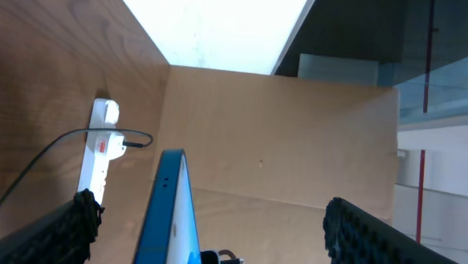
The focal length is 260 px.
**Question:** After a 20 centimeters push forward along its pointing axis, is the end effector still shy of the white adapter? (Y/N)
**Answer:** Y

**Question:** How far do the fingertips need to slide left or right to match up with the white adapter?
**Answer:** left by 18.8 centimeters

